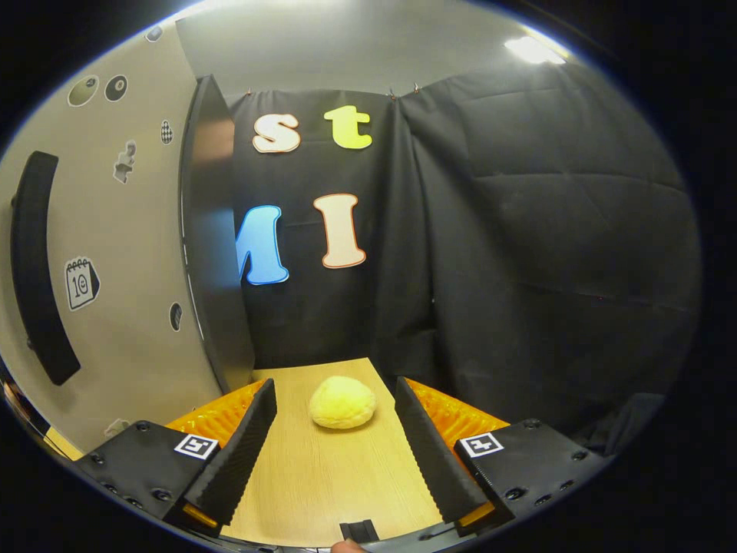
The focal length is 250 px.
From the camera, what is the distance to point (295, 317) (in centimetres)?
75.7

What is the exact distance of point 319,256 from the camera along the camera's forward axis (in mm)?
764

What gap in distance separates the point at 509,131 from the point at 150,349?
3.188 ft

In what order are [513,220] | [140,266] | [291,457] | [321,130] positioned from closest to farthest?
1. [140,266]
2. [291,457]
3. [513,220]
4. [321,130]

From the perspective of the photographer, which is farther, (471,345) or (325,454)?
(471,345)

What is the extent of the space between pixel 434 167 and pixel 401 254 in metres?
0.365

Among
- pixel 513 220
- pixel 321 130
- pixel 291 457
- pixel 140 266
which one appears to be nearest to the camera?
pixel 140 266

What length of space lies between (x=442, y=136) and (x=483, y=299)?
62.6 centimetres

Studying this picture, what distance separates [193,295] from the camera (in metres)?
0.300

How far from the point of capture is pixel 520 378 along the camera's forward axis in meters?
0.602

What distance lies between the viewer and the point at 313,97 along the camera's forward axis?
2.426ft

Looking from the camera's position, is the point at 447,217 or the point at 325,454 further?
the point at 447,217

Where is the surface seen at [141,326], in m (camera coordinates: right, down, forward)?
(-0.234, 0.059, 0.170)

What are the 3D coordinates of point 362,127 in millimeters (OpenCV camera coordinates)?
(1, -651, 787)

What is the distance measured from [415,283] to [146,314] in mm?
745

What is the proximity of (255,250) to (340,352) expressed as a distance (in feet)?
1.594

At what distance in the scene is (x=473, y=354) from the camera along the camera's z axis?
716mm

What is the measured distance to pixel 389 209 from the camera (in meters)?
0.797

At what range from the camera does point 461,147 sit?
0.663 m

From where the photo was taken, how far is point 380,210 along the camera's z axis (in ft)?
2.660

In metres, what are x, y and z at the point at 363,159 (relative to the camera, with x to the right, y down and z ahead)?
(-0.005, -0.474, 0.791)

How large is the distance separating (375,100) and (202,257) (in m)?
0.984
